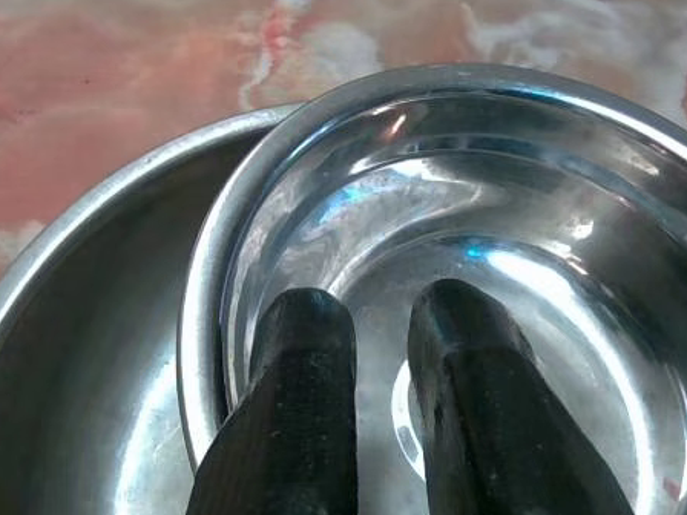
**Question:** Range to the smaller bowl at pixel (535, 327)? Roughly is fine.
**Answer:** 17cm.

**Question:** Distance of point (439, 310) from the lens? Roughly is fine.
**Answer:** 10cm.

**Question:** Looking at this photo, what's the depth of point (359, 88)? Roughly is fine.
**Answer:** 14cm.

